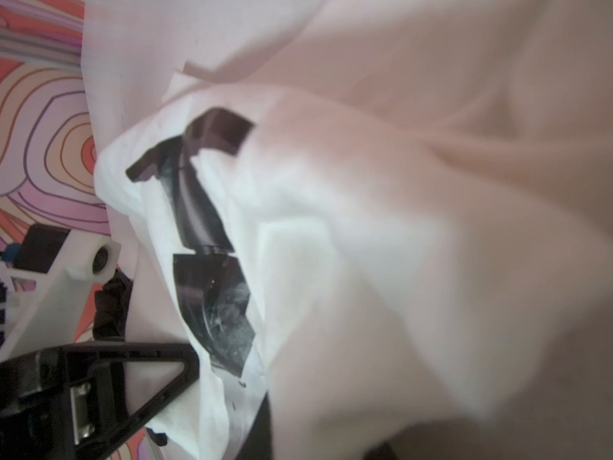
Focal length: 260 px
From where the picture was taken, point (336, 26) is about 2.7 inches away.
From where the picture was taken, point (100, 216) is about 23.3 inches away.
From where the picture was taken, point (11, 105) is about 20.0 inches away.
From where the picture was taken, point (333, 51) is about 2.7 inches away.
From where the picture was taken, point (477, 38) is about 1.9 inches away.
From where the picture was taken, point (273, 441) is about 2.4 inches away.
